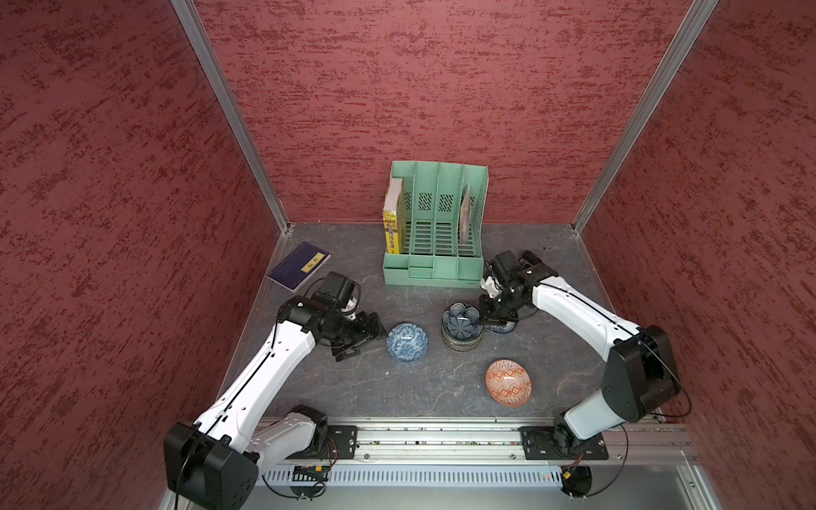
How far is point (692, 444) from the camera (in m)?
0.763
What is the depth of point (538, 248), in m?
1.160
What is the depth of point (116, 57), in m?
0.571
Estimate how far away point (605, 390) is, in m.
0.491
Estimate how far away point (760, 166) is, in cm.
60.7
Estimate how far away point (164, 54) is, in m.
0.679
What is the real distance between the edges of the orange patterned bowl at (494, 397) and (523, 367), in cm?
11.2
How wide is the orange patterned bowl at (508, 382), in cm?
12.2
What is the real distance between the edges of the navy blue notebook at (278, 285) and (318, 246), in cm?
19.6
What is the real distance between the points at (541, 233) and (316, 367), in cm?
93.8
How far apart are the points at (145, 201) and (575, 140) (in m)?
1.156
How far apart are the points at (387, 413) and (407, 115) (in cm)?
84.0
